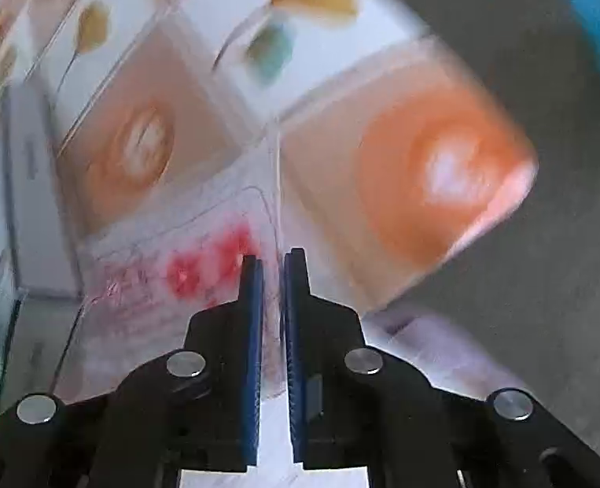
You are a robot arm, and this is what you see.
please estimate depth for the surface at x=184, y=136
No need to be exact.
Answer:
18 cm
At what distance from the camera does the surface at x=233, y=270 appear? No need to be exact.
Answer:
15 cm
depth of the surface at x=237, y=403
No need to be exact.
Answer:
8 cm
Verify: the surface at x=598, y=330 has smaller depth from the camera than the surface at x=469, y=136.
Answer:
no
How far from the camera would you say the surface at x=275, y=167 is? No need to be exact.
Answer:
15 cm
